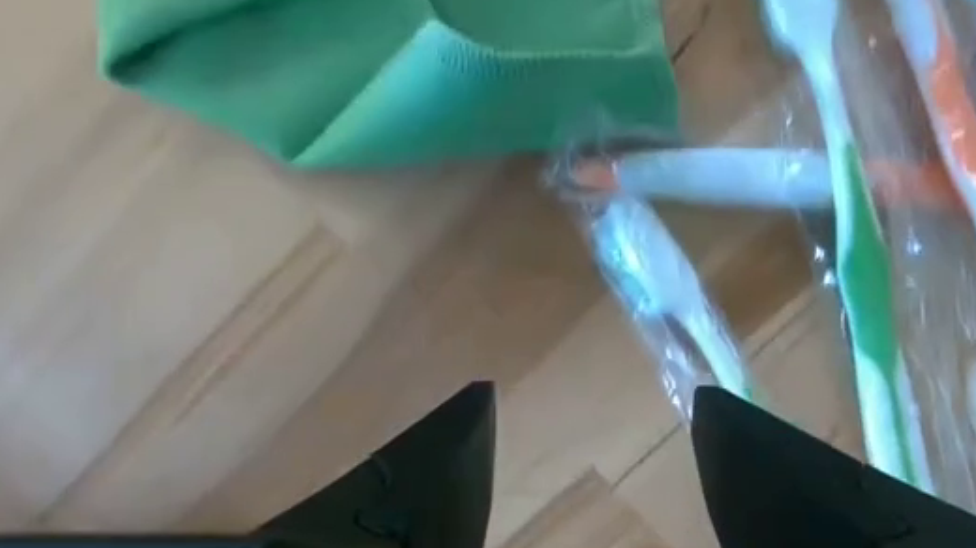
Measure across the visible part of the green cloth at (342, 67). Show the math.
Physical size ≈ 13.2 cm
Endpoints: (102, 67), (669, 67)
Apparent size = 669 − 102 = 567 px
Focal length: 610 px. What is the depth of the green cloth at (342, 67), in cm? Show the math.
Distance from the camera = focal length × physical size ÷ apparent size = 610 × 13.2 ÷ 567 = 14.2 cm
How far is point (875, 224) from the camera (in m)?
0.15
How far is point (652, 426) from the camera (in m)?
0.16
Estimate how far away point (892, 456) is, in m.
0.16
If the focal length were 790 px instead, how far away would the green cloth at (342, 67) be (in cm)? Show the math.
Distance from the camera = focal length × physical size ÷ apparent size = 790 × 13.2 ÷ 567 = 18.4 cm
